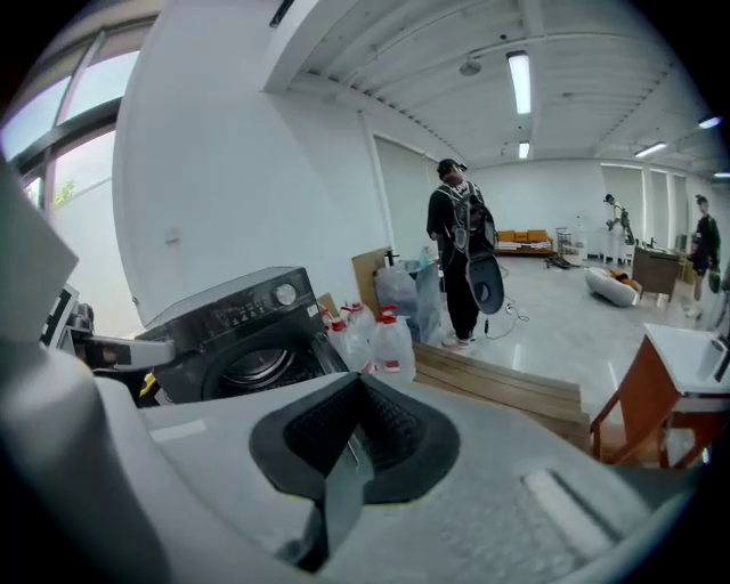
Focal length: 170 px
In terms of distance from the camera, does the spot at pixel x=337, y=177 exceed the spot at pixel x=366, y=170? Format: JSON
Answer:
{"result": false}
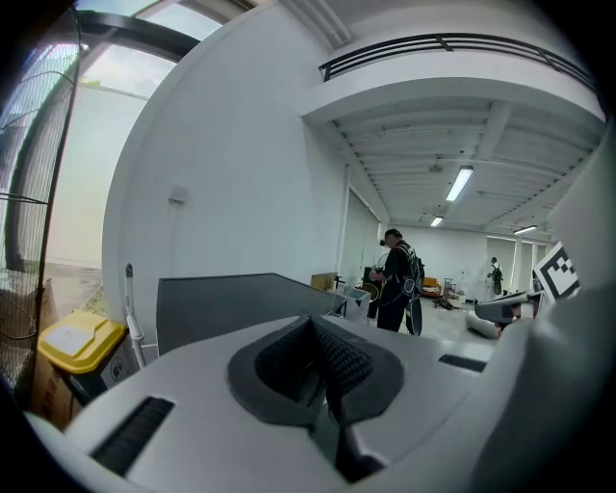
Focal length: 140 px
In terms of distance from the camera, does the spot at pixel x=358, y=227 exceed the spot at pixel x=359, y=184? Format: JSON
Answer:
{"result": true}
